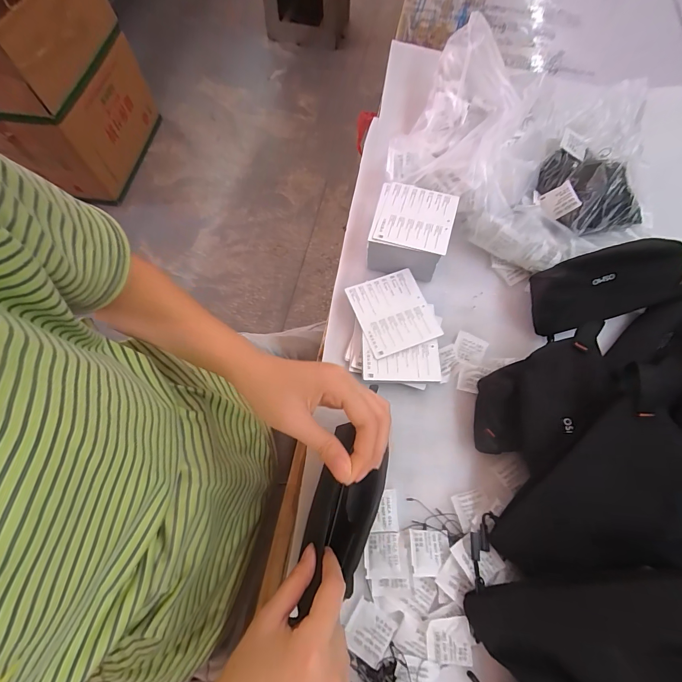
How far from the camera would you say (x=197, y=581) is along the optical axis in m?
0.313

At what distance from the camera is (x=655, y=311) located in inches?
17.32

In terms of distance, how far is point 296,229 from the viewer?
59.01 inches

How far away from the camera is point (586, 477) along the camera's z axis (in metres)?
0.317

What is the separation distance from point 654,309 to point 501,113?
0.355 meters

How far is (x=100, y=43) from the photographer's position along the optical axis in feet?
3.868

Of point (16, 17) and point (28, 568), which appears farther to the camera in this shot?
point (16, 17)

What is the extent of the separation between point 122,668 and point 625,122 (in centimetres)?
90.0

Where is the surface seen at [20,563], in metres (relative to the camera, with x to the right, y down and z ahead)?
(-0.168, 0.117, 0.182)

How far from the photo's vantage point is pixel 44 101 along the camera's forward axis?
3.509 ft

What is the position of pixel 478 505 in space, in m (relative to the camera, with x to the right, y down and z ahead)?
(0.143, 0.172, 0.362)

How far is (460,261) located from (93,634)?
1.716 ft

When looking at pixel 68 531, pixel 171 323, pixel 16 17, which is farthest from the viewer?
pixel 16 17

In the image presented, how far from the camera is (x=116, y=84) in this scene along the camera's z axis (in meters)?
1.328

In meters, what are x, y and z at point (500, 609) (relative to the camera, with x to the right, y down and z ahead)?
(0.139, 0.233, 0.302)

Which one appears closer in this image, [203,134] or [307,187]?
[307,187]

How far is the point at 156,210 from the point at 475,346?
1.653m

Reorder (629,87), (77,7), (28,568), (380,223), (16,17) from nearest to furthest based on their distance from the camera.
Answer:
(28,568), (380,223), (629,87), (16,17), (77,7)

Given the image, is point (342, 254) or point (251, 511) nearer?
point (251, 511)

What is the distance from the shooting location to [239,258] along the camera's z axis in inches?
54.98

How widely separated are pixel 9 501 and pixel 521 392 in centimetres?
40.5

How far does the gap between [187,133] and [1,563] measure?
2110 millimetres

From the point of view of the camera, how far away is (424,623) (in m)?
0.322
